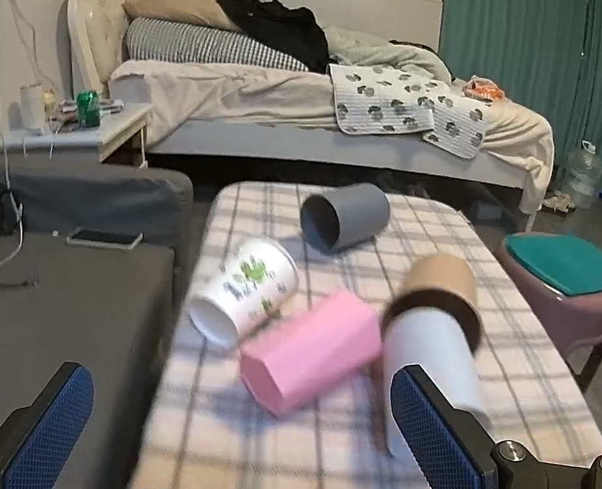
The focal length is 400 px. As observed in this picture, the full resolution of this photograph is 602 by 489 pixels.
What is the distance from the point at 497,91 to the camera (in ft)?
5.754

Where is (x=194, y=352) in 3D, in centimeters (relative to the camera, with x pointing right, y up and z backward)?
(-8.7, -8.9, -31.6)

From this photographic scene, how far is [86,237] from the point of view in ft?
2.608

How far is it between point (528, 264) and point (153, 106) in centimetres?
135.5

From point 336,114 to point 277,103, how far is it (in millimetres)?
227

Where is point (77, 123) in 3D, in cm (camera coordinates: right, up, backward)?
(-64.7, 36.9, -101.4)

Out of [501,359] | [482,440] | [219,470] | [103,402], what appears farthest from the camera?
[103,402]

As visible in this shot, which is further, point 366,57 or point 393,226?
point 366,57

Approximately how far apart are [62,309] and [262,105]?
3.651 ft

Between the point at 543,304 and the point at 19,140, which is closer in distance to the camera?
the point at 543,304

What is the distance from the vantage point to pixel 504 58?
2.782 m

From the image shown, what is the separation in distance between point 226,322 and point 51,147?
0.938m

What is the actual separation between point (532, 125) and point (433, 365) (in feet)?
5.637

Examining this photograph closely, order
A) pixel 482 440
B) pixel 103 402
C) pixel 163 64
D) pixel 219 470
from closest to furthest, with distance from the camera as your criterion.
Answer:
pixel 482 440
pixel 219 470
pixel 103 402
pixel 163 64

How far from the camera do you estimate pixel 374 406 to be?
11.43 inches

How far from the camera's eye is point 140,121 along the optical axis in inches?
49.46

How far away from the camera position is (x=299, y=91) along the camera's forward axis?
1466 millimetres

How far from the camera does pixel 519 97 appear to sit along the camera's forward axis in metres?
2.939

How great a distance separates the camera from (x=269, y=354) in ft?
0.846

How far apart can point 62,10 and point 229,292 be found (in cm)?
152.3

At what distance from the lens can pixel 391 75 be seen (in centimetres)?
156.8

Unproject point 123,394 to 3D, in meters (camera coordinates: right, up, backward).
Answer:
(-0.247, -0.214, -0.499)

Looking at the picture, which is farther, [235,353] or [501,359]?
[501,359]
